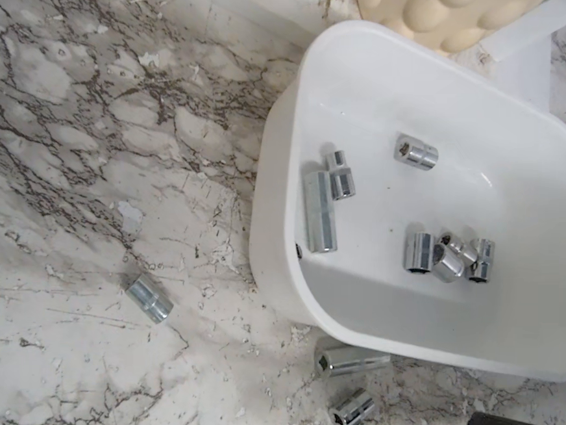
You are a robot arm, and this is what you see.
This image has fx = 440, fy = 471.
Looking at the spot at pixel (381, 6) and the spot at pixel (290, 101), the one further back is the spot at pixel (381, 6).
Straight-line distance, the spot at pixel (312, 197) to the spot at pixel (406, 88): 8.9 cm.
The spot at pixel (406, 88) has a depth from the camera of 30.5 cm.
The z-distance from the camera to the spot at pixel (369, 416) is 29.5 cm.
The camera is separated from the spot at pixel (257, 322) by 26.3 cm.
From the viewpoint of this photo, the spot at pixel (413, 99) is 31.5 cm away.
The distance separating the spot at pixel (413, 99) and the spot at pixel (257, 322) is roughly 17.4 cm.
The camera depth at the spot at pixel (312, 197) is 29.1 cm.
